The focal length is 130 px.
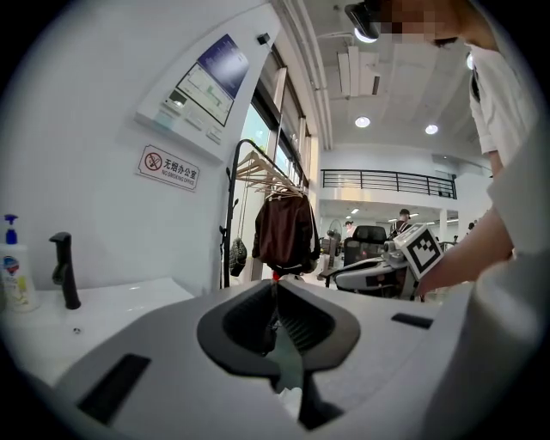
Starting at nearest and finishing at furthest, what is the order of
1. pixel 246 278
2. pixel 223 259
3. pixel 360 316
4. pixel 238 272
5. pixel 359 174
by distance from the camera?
pixel 360 316
pixel 223 259
pixel 238 272
pixel 246 278
pixel 359 174

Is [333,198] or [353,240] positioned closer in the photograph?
[353,240]

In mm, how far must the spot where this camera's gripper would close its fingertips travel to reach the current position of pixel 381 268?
194

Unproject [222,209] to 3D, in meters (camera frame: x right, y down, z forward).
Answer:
(-0.264, -0.035, 0.647)

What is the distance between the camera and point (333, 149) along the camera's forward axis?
16.515 ft

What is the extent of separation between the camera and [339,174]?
489.5cm

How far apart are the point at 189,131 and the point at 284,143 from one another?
198.8 cm

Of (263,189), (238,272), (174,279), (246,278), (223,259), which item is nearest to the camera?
(174,279)

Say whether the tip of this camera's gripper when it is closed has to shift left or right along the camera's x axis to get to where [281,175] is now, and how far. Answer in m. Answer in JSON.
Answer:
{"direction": "right", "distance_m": 0.048}

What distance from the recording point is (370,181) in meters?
4.335

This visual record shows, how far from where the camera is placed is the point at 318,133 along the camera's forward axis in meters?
4.165

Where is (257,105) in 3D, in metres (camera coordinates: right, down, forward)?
(-0.195, -1.404, 1.336)

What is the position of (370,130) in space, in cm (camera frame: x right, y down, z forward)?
(391.4, -343.6, 386.4)

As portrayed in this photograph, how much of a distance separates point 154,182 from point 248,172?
589mm

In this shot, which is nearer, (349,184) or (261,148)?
(261,148)

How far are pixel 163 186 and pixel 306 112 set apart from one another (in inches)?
179.46

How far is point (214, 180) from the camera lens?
59.6 cm

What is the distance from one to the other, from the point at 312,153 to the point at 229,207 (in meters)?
4.558

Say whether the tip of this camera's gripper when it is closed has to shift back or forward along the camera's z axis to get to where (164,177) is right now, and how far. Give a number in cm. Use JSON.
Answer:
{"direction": "forward", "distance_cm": 28.0}

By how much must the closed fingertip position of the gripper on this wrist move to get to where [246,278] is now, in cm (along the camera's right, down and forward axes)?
(-35.4, 75.4, 145.6)

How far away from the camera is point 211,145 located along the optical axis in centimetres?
51.6

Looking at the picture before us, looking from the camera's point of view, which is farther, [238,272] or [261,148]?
[261,148]

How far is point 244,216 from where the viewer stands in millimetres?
1240

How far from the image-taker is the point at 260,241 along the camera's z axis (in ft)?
4.221

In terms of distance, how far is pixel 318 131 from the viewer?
409.6 cm

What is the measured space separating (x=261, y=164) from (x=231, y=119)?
1.082 feet

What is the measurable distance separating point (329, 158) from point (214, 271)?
596.7 centimetres
